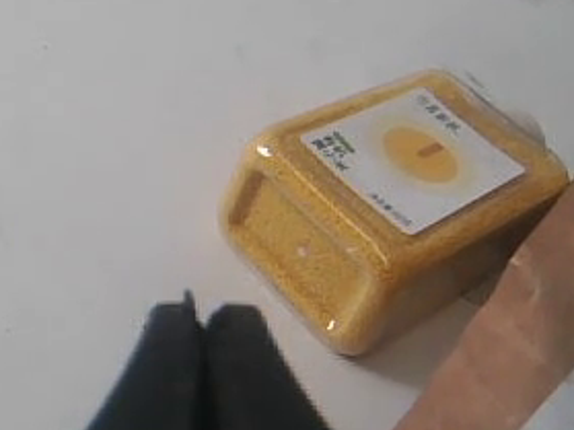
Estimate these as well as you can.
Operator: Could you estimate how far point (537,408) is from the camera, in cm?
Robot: 28.1 centimeters
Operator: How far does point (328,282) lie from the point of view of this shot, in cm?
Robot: 37.7 centimeters
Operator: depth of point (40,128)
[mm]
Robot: 418 millimeters
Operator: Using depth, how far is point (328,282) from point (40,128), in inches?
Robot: 5.5 inches
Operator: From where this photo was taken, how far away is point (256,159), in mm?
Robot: 380 millimeters
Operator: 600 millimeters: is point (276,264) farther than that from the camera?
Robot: no
